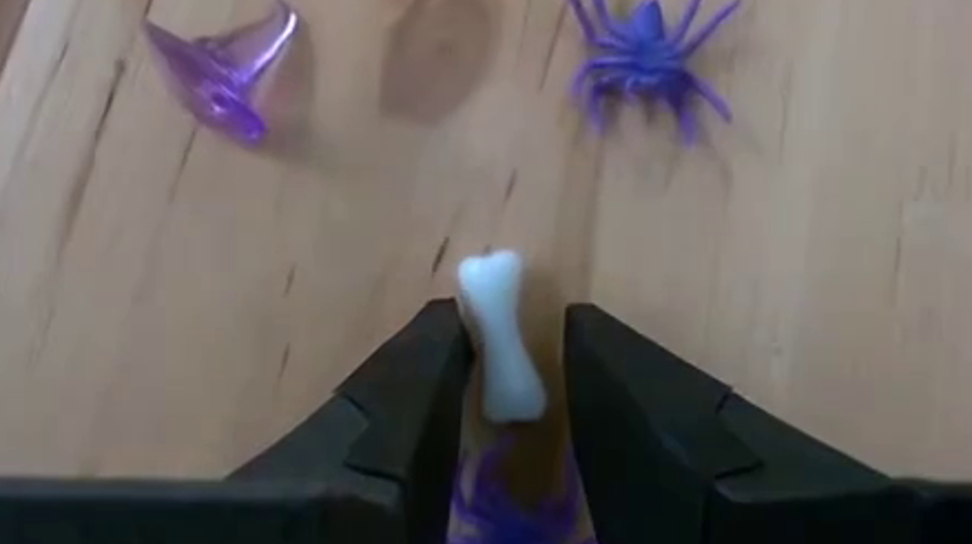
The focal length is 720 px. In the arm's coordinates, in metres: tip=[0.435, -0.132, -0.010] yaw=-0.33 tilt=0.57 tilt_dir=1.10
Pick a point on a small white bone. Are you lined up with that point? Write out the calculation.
Small white bone: pixel (490, 275)
Going straight down, the gripper lands at: (520, 340)
Error right in the image ~ -0.005 m
Error up in the image ~ 0.010 m
Image right, in the arm's axes = (cos(yaw), sin(yaw)) = (cos(-0.33), sin(-0.33)) = (0.946, -0.324)
Image up, in the arm's axes = (-sin(yaw), cos(yaw)) = (0.324, 0.946)
Move = error right * image right + error up * image up = -0.005 * (0.946, -0.324) + 0.010 * (0.324, 0.946) = (-0.001, 0.011) m
New position = tip + move = (0.435, -0.132) + (-0.001, 0.011) = (0.434, -0.121) m
Distance to move = sqrt((-0.001)**2 + 0.011**2) = 0.011 m
Lined up (within 0.02 m)? 0.011 < 0.02, so yes
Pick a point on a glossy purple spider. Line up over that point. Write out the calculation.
Glossy purple spider: pixel (638, 67)
Going straight down, the gripper lands at: (520, 340)
Error right in the image ~ 0.021 m
Error up in the image ~ 0.044 m
Image right, in the arm's axes = (cos(yaw), sin(yaw)) = (cos(-0.33), sin(-0.33)) = (0.946, -0.324)
Image up, in the arm's axes = (-sin(yaw), cos(yaw)) = (0.324, 0.946)
Move = error right * image right + error up * image up = 0.021 * (0.946, -0.324) + 0.044 * (0.324, 0.946) = (0.034, 0.035) m
New position = tip + move = (0.435, -0.132) + (0.034, 0.035) = (0.469, -0.097) m
Distance to move = sqrt(0.034**2 + 0.035**2) = 0.049 m
Lined up already (within 0.02 m)? 0.049 >= 0.02, so no
